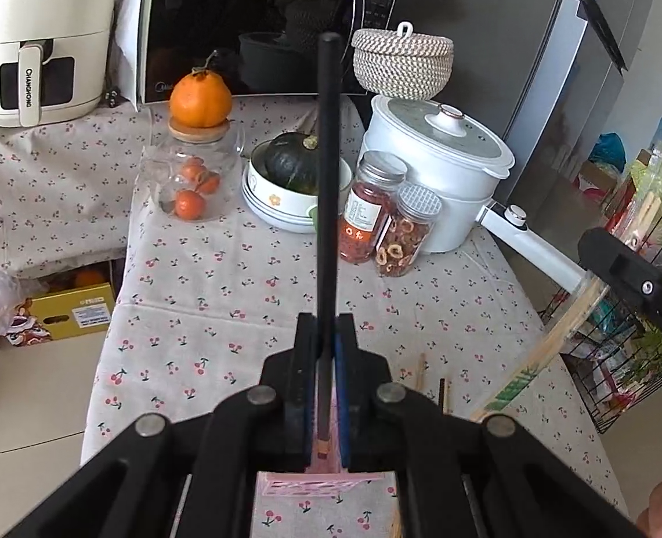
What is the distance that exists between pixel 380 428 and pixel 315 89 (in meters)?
0.645

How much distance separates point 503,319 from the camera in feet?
1.589

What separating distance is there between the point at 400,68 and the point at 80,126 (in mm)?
501

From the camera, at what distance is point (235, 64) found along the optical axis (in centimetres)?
47.8

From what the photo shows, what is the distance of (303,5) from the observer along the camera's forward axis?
0.456 metres

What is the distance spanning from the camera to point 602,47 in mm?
524

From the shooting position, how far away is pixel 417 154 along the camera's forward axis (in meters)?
0.427

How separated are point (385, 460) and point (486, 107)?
29.70 inches

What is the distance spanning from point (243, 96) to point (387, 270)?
0.395 meters

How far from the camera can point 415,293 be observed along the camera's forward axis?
480mm

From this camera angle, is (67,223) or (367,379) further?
(67,223)

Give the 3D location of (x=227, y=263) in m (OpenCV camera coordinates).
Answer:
(-0.128, -0.006, 0.428)

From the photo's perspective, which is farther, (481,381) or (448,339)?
(448,339)

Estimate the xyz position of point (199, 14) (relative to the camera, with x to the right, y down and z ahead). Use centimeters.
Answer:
(-18.3, -34.9, 37.8)

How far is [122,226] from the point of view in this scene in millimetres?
562

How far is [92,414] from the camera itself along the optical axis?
25.7 centimetres

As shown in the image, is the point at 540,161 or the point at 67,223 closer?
the point at 67,223

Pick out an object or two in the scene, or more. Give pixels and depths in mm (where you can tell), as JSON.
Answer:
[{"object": "green squash", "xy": [290, 162], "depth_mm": 459}, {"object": "microwave", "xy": [253, 26], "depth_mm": 444}, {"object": "white pot", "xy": [433, 160], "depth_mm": 420}, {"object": "pink perforated utensil holder", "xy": [317, 485]}, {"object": "black chopstick", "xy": [327, 172]}]
